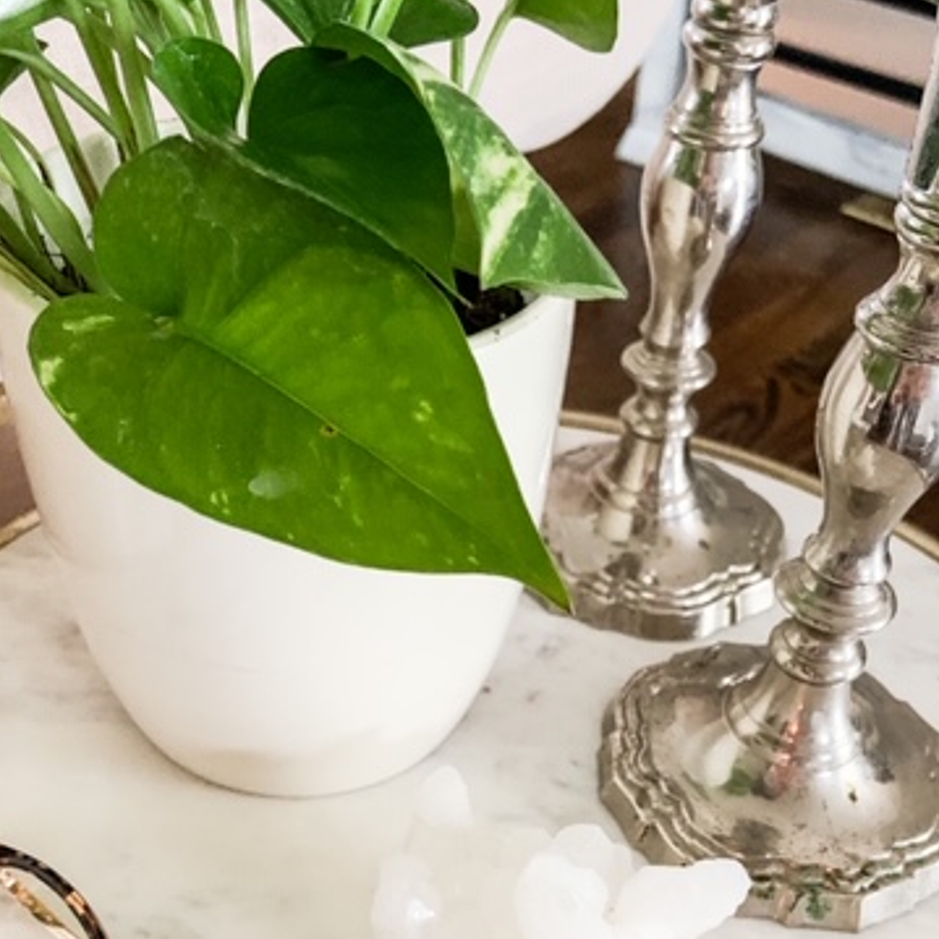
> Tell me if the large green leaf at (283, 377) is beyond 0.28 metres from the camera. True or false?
True.
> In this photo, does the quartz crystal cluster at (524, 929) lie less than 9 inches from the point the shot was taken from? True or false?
False.
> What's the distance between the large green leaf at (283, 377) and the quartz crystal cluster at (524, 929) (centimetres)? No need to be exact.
14 centimetres.
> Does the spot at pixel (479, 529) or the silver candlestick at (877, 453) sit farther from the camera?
The silver candlestick at (877, 453).
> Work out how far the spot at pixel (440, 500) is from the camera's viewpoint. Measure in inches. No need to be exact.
17 inches.
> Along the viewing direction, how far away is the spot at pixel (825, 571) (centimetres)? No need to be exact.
55 centimetres.
